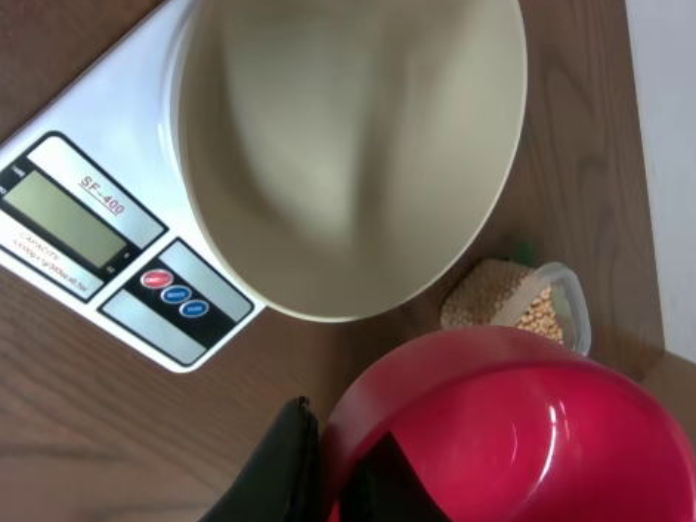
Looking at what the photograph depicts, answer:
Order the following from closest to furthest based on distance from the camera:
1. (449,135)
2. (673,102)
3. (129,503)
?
(449,135) < (129,503) < (673,102)

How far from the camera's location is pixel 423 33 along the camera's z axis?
0.230 m

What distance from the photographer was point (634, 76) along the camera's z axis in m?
0.468

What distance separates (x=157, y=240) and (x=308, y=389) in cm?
18.3

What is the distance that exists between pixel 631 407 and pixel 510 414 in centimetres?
2.4

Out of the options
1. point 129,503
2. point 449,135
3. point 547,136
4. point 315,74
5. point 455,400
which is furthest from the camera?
point 547,136

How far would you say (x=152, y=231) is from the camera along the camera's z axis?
9.22 inches

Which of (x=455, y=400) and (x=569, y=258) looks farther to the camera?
(x=569, y=258)

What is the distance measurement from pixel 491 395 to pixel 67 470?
27.9 cm

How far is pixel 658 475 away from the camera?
0.345 feet

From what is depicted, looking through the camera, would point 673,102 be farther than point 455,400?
Yes

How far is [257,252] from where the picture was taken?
0.703 ft

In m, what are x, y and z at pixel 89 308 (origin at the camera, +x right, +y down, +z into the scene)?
(-0.130, 0.024, 0.237)

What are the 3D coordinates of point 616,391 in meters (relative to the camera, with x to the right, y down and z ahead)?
(0.055, 0.027, 0.099)

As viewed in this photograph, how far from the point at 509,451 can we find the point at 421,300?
0.299m

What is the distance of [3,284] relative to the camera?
22.2 centimetres

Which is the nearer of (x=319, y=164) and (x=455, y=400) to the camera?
(x=455, y=400)

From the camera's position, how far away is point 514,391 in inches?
4.07

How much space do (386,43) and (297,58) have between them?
0.047m

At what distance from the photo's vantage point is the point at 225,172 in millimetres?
221

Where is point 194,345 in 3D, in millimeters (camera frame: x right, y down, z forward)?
(-90, 49, 277)

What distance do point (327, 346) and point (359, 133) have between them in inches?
6.72

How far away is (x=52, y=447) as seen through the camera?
10.46 inches
